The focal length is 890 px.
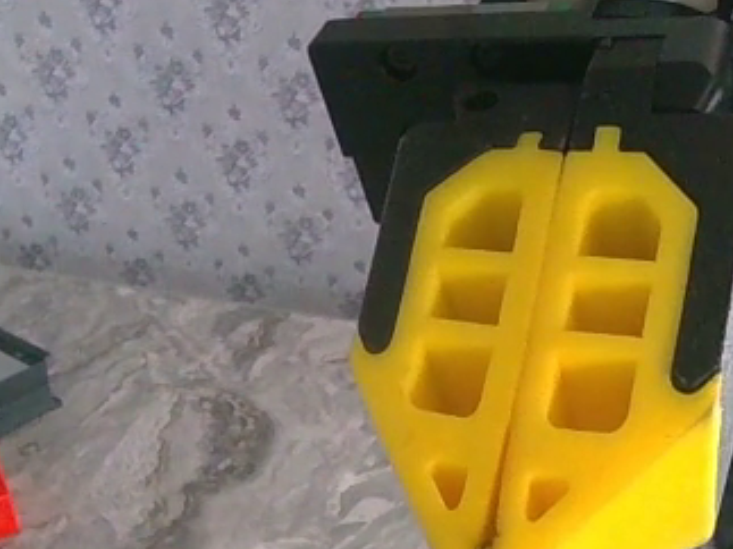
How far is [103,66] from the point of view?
842mm

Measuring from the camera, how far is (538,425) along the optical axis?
4.33 inches

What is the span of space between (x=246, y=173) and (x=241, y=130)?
0.039 metres

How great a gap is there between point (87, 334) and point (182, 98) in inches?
9.02

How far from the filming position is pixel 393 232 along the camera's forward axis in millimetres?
131

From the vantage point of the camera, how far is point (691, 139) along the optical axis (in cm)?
12.0

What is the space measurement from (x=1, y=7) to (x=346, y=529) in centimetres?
59.0

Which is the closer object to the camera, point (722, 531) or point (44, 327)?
point (722, 531)

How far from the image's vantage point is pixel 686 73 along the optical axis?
124mm

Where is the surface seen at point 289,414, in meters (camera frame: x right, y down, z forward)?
(-0.055, 0.101, 0.644)

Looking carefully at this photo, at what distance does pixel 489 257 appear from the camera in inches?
4.85

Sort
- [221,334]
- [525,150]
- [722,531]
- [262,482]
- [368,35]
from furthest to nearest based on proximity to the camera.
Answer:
[221,334] > [262,482] > [722,531] > [368,35] > [525,150]

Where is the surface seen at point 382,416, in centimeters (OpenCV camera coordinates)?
(0.2, 1.9, 11.9)

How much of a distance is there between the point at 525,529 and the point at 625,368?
0.024 m

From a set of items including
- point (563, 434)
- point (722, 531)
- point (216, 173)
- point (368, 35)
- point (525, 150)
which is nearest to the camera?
point (563, 434)

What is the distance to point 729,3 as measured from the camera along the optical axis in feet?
0.454

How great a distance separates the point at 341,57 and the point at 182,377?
0.559 metres

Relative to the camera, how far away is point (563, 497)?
0.105m

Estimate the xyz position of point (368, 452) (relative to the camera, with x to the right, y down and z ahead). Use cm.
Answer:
(0.2, 12.1, 60.0)

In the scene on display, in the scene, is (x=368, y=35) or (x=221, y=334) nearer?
(x=368, y=35)

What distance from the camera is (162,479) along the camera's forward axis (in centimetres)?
57.7

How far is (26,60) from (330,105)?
30.66 inches

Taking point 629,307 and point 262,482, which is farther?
point 262,482
